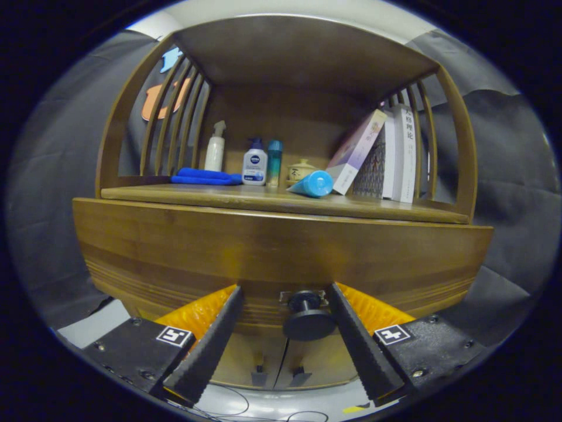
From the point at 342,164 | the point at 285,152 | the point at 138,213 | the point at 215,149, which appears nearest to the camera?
the point at 138,213

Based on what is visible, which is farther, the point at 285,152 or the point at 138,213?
the point at 285,152

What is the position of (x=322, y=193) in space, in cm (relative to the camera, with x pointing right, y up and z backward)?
(4.2, 2.0, -19.0)

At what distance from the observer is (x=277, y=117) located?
46.0 cm

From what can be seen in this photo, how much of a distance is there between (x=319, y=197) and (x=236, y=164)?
34.5 centimetres

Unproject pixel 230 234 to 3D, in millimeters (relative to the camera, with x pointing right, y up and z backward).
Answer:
(-38, -20, -138)

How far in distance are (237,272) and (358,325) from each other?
103mm

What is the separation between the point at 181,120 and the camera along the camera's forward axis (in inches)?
12.89

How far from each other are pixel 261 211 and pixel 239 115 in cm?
44.6

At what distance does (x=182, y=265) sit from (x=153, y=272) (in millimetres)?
41

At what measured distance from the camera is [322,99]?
0.454 meters

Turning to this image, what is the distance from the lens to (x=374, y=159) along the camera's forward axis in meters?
0.386

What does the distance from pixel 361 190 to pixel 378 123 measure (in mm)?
205

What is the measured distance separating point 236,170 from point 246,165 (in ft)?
0.187

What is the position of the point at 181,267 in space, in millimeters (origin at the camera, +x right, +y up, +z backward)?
(-88, -56, -142)

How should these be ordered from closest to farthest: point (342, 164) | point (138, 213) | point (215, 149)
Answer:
point (138, 213)
point (342, 164)
point (215, 149)

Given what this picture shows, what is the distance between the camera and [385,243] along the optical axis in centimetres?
14.2

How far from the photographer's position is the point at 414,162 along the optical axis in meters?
0.311

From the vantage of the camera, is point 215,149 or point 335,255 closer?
point 335,255

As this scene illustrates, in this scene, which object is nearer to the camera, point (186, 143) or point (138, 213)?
point (138, 213)

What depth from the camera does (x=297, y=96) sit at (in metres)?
0.450

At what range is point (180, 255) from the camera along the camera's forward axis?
0.140 metres

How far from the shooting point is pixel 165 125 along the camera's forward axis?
10.94 inches
